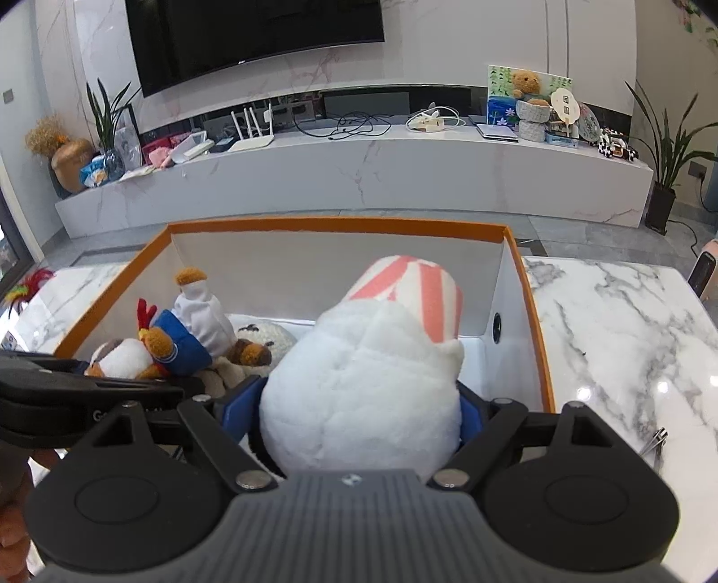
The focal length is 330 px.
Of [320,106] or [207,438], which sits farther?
[320,106]

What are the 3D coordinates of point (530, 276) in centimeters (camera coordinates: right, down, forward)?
(20.1, -2.9, 34.7)

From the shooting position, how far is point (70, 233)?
1.716 meters

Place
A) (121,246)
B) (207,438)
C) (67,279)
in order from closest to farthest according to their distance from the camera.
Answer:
1. (207,438)
2. (67,279)
3. (121,246)

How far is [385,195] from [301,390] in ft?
4.278

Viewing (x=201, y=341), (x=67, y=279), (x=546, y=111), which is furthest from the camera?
(x=546, y=111)

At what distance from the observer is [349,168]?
1.255 m

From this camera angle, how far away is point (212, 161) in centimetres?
129.2

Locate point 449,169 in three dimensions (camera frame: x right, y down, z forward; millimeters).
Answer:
(366, -511, 1188)

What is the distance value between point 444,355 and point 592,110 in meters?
1.680

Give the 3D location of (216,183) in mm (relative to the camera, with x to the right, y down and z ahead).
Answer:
(-620, -539, 1364)

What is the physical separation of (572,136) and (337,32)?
1.047 meters

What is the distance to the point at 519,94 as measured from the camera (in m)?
1.051

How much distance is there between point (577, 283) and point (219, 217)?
5.019ft

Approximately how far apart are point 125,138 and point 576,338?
217.2 centimetres

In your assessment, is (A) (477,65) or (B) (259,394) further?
(A) (477,65)

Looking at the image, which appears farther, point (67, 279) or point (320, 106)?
point (320, 106)

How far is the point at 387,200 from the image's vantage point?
4.347 ft

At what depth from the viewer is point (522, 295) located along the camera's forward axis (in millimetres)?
174

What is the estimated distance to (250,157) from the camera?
126.5 centimetres

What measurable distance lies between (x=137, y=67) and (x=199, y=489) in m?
1.914

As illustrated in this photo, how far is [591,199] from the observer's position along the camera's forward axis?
111.5 centimetres

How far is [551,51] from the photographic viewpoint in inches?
36.70
